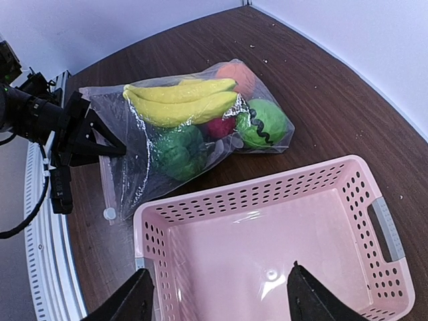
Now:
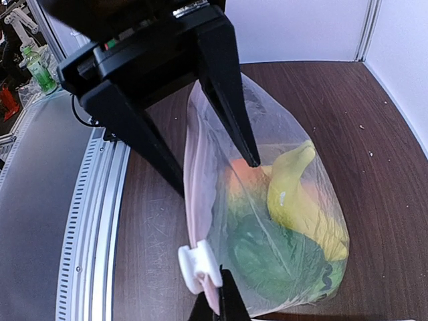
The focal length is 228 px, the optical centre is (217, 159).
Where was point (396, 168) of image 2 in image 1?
[294, 64]
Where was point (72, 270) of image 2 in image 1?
[36, 248]
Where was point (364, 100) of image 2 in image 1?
[252, 29]
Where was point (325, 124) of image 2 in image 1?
[217, 54]
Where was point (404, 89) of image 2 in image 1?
[287, 9]
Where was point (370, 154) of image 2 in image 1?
[265, 61]
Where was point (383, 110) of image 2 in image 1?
[272, 30]
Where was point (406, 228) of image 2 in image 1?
[321, 103]
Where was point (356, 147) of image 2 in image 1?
[249, 61]
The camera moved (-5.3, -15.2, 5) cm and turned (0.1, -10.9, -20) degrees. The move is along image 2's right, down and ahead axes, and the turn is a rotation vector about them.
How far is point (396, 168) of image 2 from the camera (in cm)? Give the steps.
Same point in image 1: (294, 64)
Lens distortion: too large to triangulate
Depth ≈ 38.5 cm
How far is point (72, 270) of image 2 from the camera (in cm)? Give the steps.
Same point in image 1: (36, 248)
Lens distortion: too large to triangulate
Depth ≈ 33.4 cm
